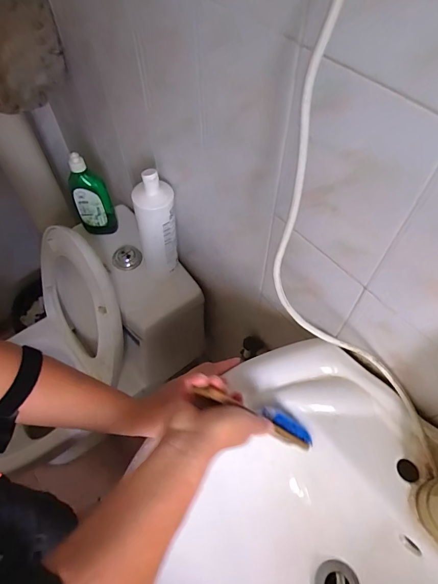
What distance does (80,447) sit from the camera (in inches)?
47.31

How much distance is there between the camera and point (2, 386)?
1.150 feet

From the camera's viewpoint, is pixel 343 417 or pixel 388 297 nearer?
pixel 388 297

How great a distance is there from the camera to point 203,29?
499mm

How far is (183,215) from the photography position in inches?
27.66

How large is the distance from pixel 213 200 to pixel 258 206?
0.127m

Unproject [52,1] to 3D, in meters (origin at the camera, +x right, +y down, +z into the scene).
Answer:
(-0.285, -0.497, 0.630)

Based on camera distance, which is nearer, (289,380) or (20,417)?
(20,417)

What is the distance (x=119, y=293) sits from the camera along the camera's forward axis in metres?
0.816

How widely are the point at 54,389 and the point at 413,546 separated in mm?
434

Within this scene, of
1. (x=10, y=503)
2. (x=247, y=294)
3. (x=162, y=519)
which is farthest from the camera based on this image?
(x=247, y=294)

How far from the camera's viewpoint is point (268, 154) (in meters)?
0.422

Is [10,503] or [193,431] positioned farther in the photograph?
[10,503]

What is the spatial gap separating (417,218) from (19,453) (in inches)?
36.63

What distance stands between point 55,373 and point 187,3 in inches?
17.57

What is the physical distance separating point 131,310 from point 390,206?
1.957ft

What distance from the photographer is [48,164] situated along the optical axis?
1.077m

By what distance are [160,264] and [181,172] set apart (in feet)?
0.735

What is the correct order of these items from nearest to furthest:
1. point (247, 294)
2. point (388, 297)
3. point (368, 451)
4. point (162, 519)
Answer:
1. point (162, 519)
2. point (388, 297)
3. point (368, 451)
4. point (247, 294)

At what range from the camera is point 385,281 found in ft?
1.272

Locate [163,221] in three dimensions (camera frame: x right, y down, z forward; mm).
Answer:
(-99, -127, 661)

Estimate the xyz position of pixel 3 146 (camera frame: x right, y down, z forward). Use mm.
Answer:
(-517, -348, 883)

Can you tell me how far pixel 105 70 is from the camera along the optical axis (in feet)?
2.275
